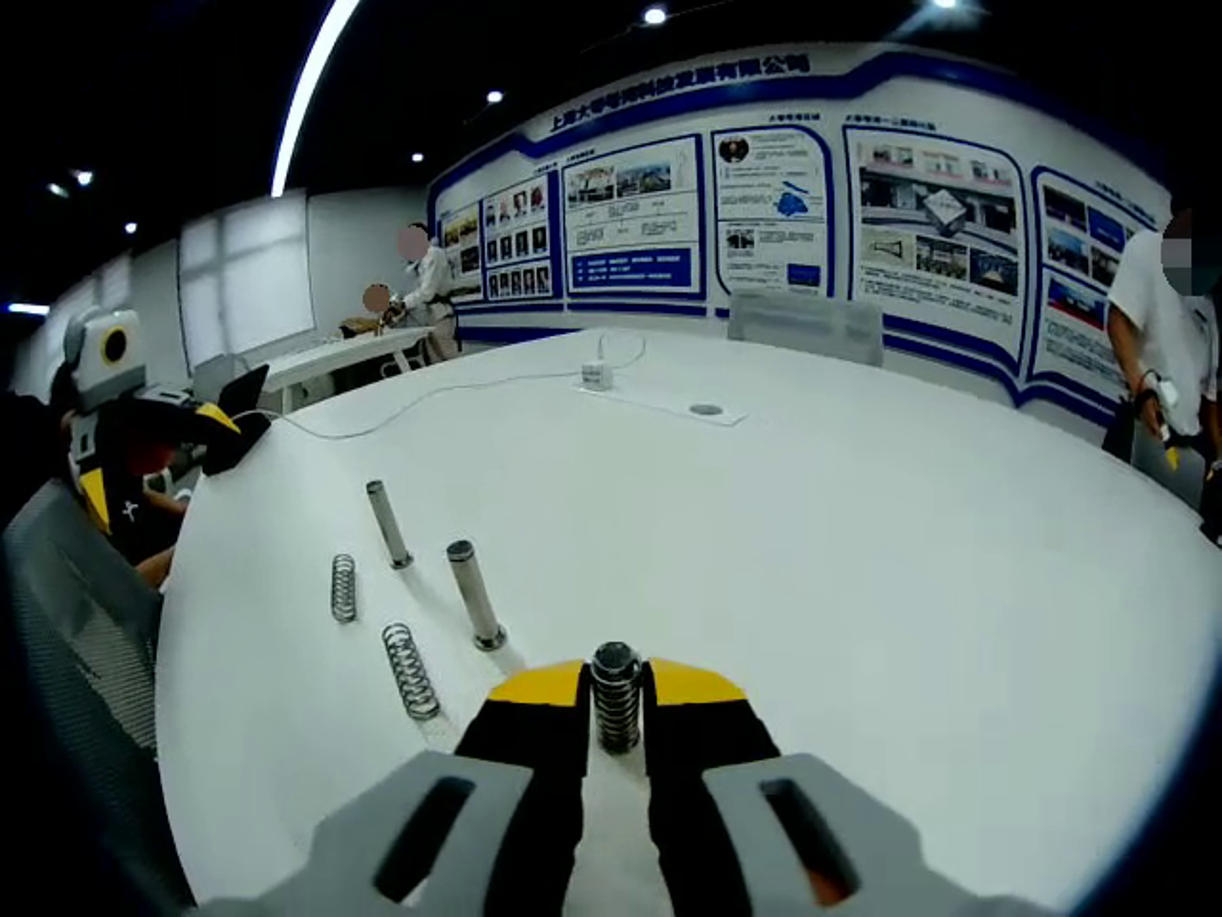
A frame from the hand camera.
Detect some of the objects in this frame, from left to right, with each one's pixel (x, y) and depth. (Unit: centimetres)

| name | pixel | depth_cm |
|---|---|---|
| white desk | [285, 371] | 142.3 |
| metal pin | [400, 556] | 22.5 |
| metal pin | [489, 635] | 17.3 |
| white power strip | [594, 375] | 54.1 |
| grey chair | [848, 331] | 89.3 |

